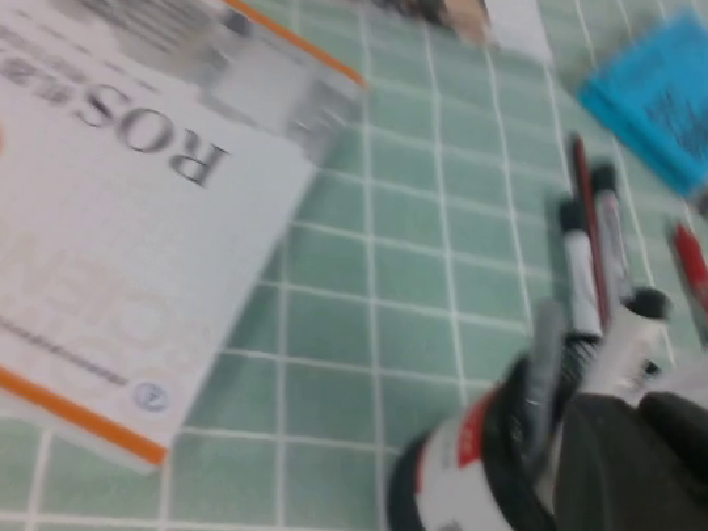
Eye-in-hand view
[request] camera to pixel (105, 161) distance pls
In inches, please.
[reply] 14.3 in
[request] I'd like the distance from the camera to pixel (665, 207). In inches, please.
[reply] 21.2 in
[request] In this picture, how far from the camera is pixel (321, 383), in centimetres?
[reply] 36.8 cm
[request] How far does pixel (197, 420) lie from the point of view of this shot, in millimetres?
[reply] 335 mm
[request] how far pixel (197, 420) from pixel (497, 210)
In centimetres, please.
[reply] 23.0 cm
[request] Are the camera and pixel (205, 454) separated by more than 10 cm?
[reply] Yes
